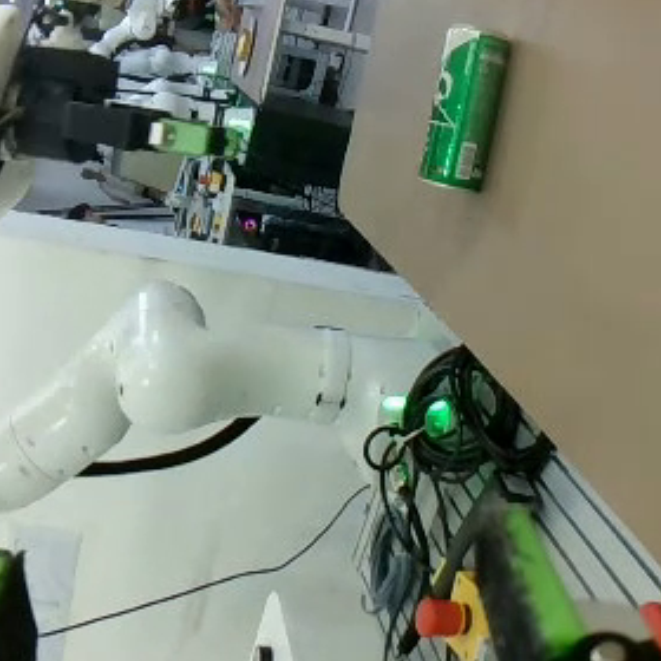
[INFO] the can at pixel (466, 107) grasp width: 6 cm
[INFO] the can at pixel (466, 107) distance to camera: 66 cm
